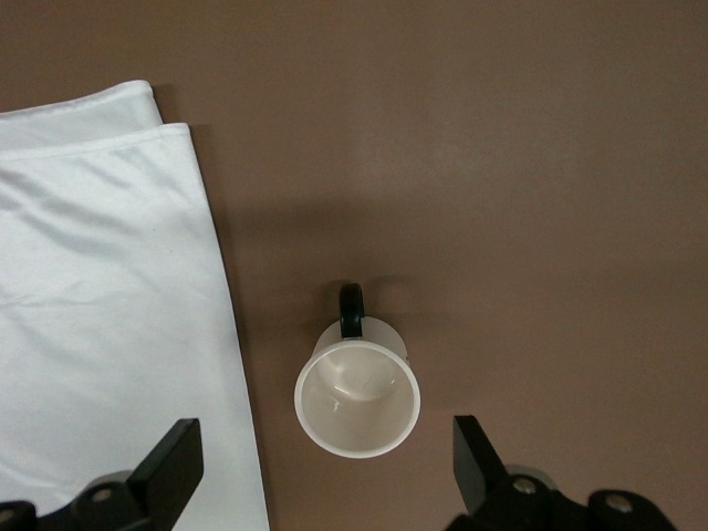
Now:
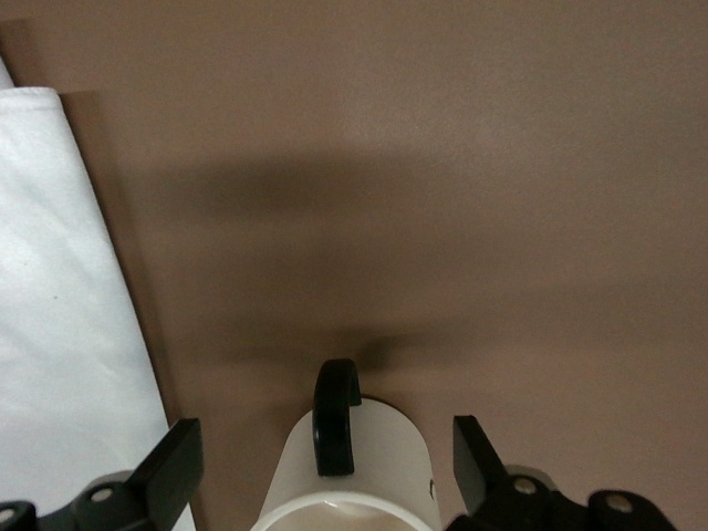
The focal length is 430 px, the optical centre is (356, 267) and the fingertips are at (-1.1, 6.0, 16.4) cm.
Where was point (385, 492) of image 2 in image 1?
[381, 344]
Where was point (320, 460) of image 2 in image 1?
[343, 331]
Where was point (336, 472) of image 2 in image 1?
[352, 335]
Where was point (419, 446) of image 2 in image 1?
[402, 340]
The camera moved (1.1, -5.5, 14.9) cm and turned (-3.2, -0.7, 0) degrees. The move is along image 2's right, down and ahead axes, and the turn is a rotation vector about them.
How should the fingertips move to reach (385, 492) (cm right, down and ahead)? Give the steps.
In image 1: (381, 344)
Lens distortion: small
Without the rotation = (381, 344) rotated by (3.2, 0.7, 0) degrees = (386, 319)
Parallax in y = 319 - 492 = -173 px
Pixels from centre = 319 - 267 = 52 px
Depth = (focal length * move down - pixels from centre * move ahead) / parallax = (430 * (-5.5) - 52 * 14.9) / (-173) = (-2365 - 774.8) / (-173) = -3139.8 / (-173) = 18.1 cm
Right of the camera ≈ 1.2 cm
Down from the camera ≈ 9.6 cm
Offset = (right, down, depth) - fingertips = (1.2, 9.6, 18.1) - (-1.1, 6.0, 16.4) = (2.3, 3.6, 1.7) cm
Between the fingers? no
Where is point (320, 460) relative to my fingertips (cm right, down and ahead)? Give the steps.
In image 1: (343, 331)
Lens distortion: small
Without the rotation = (343, 331) rotated by (3.2, 0.7, 0) degrees = (348, 307)
Parallax in y = 307 - 460 = -153 px
Pixels from centre = 307 - 267 = 40 px
Depth = (focal length * move down - pixels from centre * move ahead) / parallax = (430 * (-5.5) - 40 * 14.9) / (-153) = (-2365 - 596) / (-153) = -2961 / (-153) = 19.4 cm
Right of the camera = (x - centre x) * depth / focal length = (320 - 356) * 19.4 / 430 = -1.6 cm
Down from the camera = (y - centre y) * depth / focal length = (460 - 267) * 19.4 / 430 = 8.7 cm
Offset = (right, down, depth) - fingertips = (-1.6, 8.7, 19.4) - (-1.1, 6.0, 16.4) = (-0.5, 2.7, 3.0) cm
Between the fingers? no
